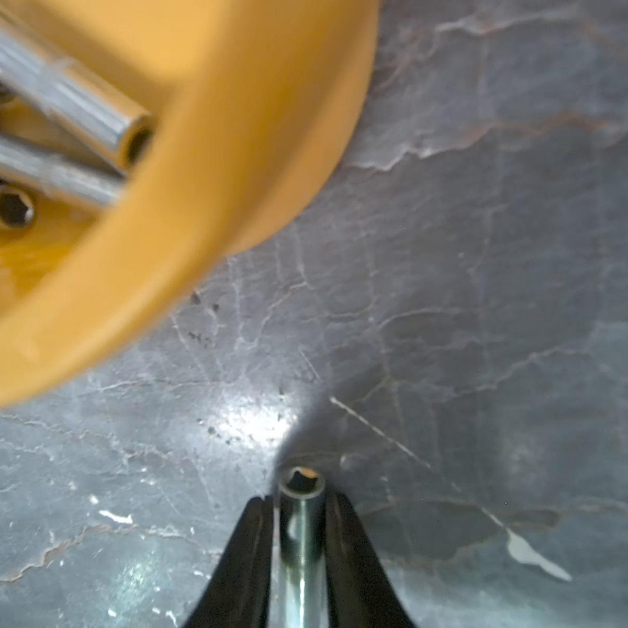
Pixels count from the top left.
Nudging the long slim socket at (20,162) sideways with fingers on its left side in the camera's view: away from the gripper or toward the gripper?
Toward the gripper.
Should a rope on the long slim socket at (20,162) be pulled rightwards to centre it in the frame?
Yes.
